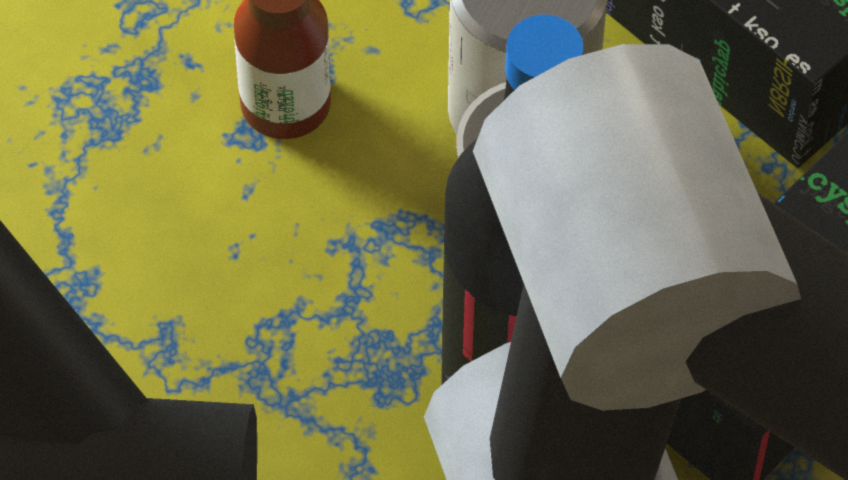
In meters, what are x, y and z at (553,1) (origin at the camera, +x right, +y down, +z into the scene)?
(0.061, -0.111, 1.493)

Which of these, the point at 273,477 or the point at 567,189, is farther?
the point at 273,477

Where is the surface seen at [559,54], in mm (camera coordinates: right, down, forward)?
(53, -73, 1249)

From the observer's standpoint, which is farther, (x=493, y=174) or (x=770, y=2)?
(x=770, y=2)

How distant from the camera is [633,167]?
106.5cm

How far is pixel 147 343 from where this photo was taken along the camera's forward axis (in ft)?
5.006

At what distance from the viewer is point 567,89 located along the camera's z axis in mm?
1083

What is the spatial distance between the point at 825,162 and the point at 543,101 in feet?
1.417

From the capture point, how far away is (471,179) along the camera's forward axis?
132.7 centimetres

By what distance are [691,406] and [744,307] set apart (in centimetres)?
38.3

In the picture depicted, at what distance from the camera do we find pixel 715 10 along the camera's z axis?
1536mm

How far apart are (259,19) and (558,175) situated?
0.464 m

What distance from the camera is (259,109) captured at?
156.6 cm

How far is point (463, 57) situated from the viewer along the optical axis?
151.3 centimetres

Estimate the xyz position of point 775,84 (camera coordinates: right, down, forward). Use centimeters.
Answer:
(16.9, -7.5, 153.8)

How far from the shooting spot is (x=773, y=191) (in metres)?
1.570

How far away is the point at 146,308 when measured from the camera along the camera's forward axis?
5.037 ft

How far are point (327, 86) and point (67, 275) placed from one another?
6.21 inches

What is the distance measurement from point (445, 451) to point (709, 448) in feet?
0.777

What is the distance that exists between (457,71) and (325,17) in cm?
6.9
